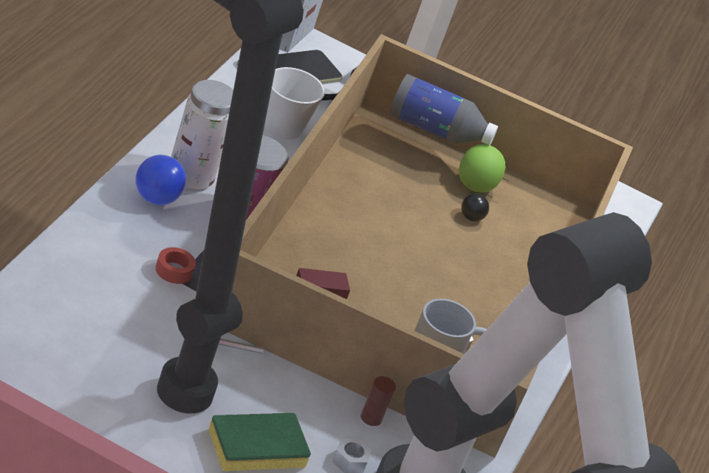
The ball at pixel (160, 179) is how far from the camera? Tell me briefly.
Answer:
Around 2.48 m.
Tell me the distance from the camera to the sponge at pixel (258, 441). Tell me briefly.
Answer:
Roughly 2.21 m from the viewpoint.
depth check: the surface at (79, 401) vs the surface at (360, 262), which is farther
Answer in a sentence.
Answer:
My answer is the surface at (360, 262).
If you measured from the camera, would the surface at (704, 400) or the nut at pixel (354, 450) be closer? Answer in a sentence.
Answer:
That's the nut at pixel (354, 450).
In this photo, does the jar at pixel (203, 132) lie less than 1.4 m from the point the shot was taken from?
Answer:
No.
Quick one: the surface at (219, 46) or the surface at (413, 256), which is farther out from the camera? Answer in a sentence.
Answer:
The more distant is the surface at (219, 46).
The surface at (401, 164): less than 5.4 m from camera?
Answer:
Yes.
